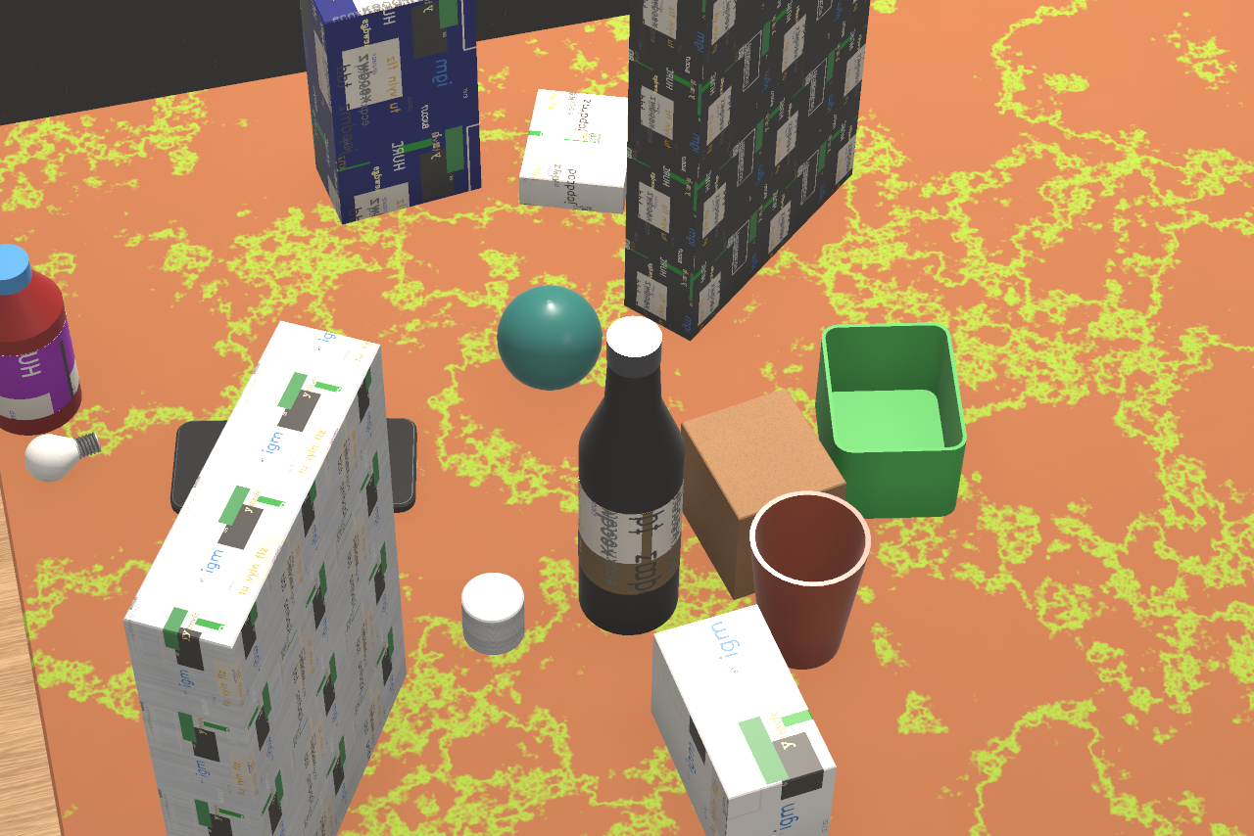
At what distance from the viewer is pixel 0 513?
2.674 meters

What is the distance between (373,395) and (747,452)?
300 millimetres

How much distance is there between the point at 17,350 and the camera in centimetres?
170.9

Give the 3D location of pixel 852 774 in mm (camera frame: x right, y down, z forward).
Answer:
(129, 204, 1612)

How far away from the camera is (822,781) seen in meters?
1.531

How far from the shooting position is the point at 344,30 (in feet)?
5.794

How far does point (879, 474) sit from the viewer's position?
170.2cm

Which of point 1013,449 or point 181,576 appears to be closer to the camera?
point 181,576

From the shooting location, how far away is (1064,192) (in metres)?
1.921

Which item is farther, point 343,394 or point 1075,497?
point 1075,497

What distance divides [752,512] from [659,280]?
0.228m

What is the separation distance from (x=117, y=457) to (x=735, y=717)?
1.492ft

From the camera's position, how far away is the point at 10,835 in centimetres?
244.3

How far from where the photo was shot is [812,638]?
163.0 cm

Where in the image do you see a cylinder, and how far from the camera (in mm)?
[493,613], 1642 mm

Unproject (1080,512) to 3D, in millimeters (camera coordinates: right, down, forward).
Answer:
(279, 58, 1740)

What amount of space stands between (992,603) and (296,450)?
1.637 ft

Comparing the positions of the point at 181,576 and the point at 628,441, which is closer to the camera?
the point at 181,576

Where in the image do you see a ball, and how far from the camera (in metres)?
(550,338), 1.750 metres
